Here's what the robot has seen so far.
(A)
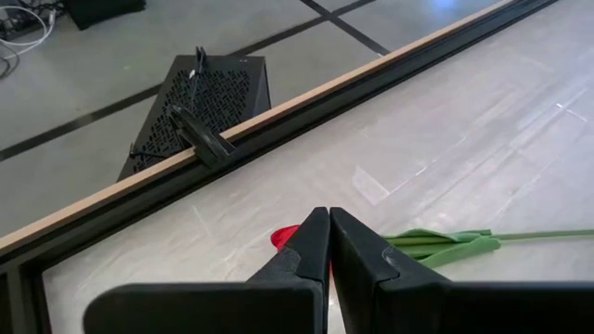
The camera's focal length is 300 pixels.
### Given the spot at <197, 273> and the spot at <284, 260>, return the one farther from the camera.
spot at <197, 273>

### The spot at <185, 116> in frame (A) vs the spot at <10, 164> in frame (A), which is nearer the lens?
spot at <185, 116> in frame (A)

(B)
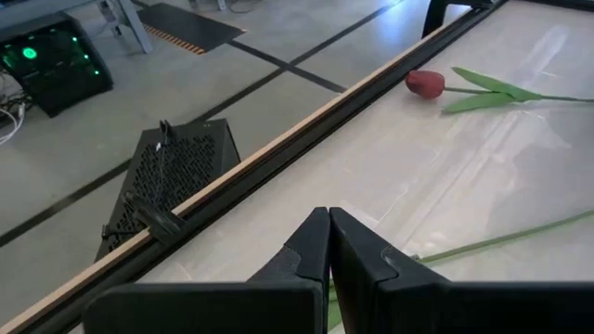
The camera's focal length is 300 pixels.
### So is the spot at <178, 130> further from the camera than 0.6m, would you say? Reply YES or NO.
YES

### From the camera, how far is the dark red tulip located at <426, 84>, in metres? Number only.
0.373

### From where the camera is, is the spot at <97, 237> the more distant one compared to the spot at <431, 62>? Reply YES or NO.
YES

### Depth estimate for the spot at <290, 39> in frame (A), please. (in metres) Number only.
1.677

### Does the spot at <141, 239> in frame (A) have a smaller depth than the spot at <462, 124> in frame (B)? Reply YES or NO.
YES

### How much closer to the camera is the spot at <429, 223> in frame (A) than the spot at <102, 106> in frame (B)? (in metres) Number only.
1.825

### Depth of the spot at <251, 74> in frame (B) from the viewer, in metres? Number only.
2.106

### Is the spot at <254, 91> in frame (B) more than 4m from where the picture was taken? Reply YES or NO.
NO

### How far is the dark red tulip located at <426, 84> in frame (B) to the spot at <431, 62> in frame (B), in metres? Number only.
0.094

